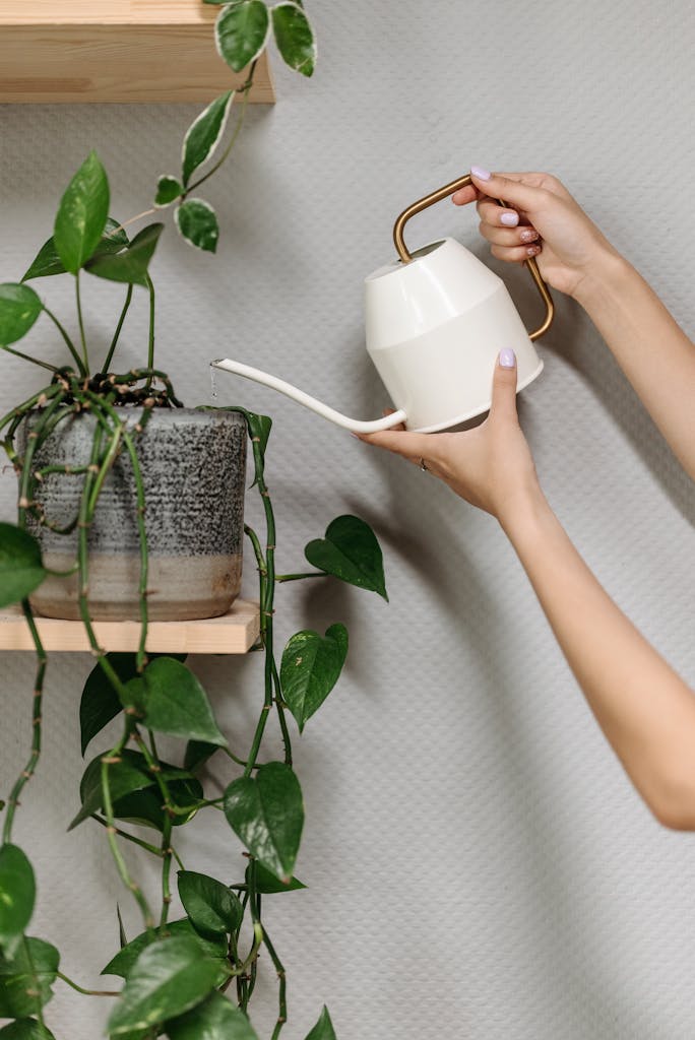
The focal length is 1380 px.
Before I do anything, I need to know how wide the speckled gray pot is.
19.6 cm

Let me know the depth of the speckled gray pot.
109.4 cm

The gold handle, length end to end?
15.4 cm

